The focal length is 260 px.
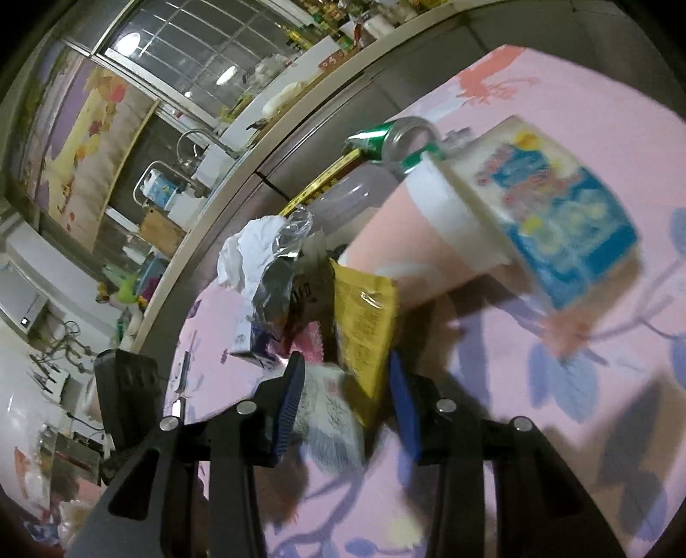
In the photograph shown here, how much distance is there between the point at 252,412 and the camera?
74 mm

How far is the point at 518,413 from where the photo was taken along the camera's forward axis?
88 millimetres

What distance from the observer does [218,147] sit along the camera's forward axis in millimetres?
934

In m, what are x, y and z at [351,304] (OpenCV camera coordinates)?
(0.003, 0.005, 0.132)

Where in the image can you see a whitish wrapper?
[326, 408]

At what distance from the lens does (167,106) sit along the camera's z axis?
794 millimetres

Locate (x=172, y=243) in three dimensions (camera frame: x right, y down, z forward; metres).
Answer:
(-0.916, -0.271, 1.167)

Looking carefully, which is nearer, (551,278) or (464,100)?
(551,278)

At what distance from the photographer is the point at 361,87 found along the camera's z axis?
50.8 cm

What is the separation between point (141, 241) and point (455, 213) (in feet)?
5.472

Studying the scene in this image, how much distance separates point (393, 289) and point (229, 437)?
8.4 cm

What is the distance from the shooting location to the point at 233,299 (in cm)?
45.1

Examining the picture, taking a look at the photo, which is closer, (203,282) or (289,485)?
(289,485)

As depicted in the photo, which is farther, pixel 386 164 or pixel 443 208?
pixel 386 164

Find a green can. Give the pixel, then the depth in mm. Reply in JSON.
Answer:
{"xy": [395, 137], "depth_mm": 179}

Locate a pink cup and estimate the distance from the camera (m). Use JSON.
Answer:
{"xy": [403, 245], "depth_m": 0.111}

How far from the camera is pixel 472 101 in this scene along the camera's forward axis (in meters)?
0.209

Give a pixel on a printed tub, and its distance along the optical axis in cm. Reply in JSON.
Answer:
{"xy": [553, 202], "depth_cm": 7.4}

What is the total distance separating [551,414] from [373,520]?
106mm

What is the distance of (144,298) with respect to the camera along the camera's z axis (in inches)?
44.02

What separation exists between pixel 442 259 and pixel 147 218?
148.9 cm

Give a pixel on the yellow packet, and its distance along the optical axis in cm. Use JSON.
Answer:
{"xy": [365, 326], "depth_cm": 12.6}
